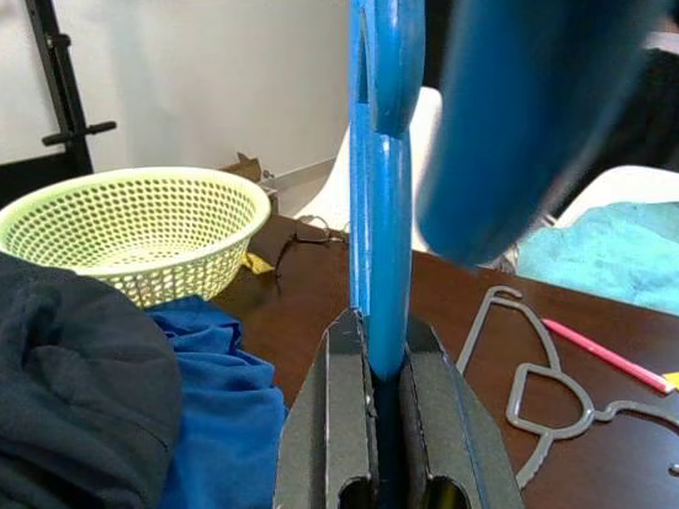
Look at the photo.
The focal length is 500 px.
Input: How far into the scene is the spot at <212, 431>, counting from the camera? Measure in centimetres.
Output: Estimated at 29.5 centimetres.
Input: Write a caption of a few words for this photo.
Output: Gripper at work above a cluttered table
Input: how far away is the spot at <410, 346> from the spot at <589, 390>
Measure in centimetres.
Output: Close to 39.6 centimetres.
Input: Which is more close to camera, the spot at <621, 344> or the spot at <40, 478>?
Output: Looks like the spot at <40, 478>.
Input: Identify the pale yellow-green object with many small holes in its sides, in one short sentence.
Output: It is a plastic laundry-style basket.
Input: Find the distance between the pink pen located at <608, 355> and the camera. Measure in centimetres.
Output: The camera is 44.6 centimetres from the pink pen located at <608, 355>.
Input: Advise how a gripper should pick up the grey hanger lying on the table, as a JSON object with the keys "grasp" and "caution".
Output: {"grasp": "Close the jaws across one of its thin bars and lift straight up.", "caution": "Avoid squeezing too hard or catching the hook on nearby items."}
